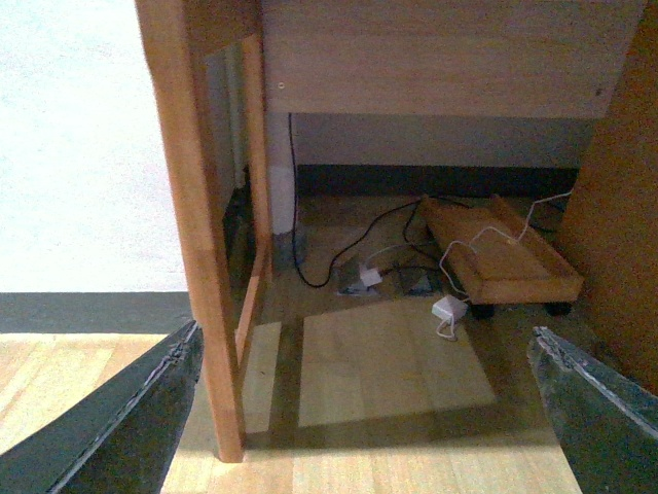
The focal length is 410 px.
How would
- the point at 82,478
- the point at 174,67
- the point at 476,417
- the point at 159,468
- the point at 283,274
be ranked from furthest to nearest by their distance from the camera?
the point at 283,274, the point at 476,417, the point at 174,67, the point at 159,468, the point at 82,478

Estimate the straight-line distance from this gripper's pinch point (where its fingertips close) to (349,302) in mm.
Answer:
838

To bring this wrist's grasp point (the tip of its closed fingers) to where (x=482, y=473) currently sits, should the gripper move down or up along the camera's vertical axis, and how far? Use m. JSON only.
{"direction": "down", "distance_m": 0.307}

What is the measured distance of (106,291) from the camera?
0.80 metres

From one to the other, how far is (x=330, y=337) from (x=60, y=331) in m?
0.56

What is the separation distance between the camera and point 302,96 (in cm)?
77.2

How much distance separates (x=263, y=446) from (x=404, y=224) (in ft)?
2.51

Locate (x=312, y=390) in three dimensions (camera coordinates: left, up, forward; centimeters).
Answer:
(2.9, -24.5, 73.1)

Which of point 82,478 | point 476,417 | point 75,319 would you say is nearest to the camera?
point 82,478

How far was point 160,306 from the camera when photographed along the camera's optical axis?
2.733ft

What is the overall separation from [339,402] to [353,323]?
203 millimetres

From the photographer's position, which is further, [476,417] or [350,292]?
[350,292]

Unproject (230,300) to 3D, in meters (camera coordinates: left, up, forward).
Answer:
(0.119, -0.057, 0.502)

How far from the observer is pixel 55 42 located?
0.57 metres

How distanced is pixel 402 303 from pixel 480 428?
32.8 centimetres

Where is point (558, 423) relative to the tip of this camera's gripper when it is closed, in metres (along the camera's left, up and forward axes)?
(-0.042, -0.016, -0.012)

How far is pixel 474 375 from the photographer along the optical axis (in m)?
0.77

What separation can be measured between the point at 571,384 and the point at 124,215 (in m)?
0.76

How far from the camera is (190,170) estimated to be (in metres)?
0.39

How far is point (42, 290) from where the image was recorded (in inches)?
31.15

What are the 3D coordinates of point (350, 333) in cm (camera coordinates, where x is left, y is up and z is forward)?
(-4.5, -16.7, 85.1)

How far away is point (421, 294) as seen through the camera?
962 millimetres

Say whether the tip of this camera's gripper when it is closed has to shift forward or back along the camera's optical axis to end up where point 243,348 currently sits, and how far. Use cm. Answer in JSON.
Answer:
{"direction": "forward", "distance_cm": 51.4}

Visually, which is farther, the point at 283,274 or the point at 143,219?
the point at 283,274

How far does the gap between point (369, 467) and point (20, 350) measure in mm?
739

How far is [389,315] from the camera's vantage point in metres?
0.90

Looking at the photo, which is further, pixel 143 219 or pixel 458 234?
pixel 458 234
